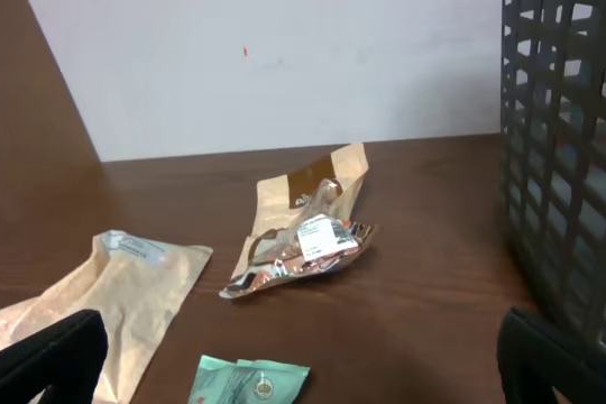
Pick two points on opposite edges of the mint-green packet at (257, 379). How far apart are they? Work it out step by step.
Real size ≈ 7.6 cm
Opposite edges: (194, 379), (304, 379)
Apparent size = 304 − 194 = 110 px
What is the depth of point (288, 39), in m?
0.554
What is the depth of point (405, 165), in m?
0.521
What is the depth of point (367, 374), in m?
0.264
